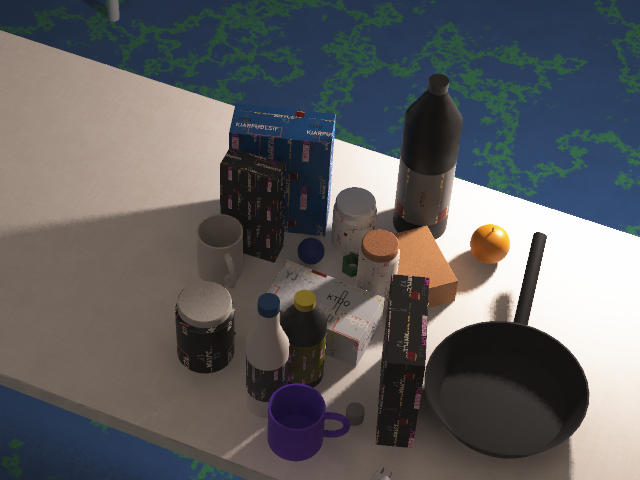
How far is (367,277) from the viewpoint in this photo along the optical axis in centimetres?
226.7

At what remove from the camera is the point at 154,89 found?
264.0 cm

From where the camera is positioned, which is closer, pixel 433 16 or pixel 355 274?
pixel 355 274

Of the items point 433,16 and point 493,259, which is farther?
point 433,16

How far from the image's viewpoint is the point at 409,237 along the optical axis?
93.27 inches

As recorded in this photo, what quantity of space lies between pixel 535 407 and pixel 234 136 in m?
0.604

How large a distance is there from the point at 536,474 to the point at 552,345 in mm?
210

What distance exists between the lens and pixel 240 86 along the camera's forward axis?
3.581 m

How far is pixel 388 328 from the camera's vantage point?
205.9 centimetres

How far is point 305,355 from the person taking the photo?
2.161 meters

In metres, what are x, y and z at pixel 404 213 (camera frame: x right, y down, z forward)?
(0.134, -0.042, 2.395)

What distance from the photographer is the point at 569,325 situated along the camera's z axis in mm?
2327

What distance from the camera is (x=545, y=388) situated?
7.352 feet

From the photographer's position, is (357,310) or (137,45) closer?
(357,310)

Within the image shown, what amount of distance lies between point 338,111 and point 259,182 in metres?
1.302

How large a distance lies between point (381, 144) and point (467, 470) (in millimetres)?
1437

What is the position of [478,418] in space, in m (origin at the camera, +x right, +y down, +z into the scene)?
(0.231, 0.260, 2.200)

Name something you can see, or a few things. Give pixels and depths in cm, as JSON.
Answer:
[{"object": "bottle", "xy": [266, 356], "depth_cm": 208.3}, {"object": "box", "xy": [402, 361], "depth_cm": 202.3}]
